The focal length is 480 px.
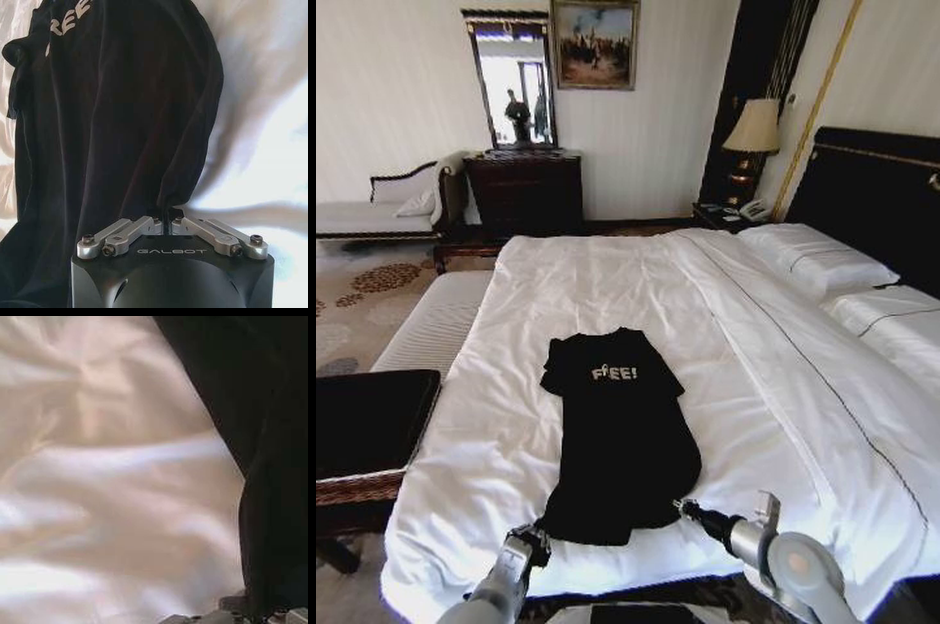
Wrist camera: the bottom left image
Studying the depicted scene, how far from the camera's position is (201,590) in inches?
9.36

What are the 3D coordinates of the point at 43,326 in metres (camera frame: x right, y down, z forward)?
(-0.098, -0.130, 0.462)

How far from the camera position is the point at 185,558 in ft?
0.823

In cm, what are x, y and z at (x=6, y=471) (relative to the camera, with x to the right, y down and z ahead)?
(-9.2, 0.2, 32.1)

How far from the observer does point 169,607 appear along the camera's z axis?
0.235 meters

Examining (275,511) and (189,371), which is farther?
(189,371)

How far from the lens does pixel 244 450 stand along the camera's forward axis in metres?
0.277

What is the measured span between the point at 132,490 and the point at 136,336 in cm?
15.8

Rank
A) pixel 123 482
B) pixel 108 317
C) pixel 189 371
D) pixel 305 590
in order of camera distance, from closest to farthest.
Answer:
1. pixel 305 590
2. pixel 123 482
3. pixel 189 371
4. pixel 108 317

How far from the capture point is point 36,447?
1.098 ft

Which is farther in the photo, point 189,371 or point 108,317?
point 108,317

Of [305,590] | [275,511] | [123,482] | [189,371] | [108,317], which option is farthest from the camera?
[108,317]

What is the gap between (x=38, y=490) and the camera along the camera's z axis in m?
0.301

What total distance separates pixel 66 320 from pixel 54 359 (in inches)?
2.02

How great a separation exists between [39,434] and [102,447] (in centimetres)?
6.4

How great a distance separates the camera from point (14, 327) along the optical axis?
1.563 feet

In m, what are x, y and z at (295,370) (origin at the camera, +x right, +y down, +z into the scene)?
(0.093, -0.066, 0.311)

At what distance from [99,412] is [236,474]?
12.1 cm

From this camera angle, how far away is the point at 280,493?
26.1cm

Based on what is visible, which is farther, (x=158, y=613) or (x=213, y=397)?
(x=213, y=397)

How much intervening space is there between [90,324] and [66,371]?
5.6 centimetres

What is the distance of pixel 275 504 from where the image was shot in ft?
0.842

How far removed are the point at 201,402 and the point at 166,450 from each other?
0.048 metres
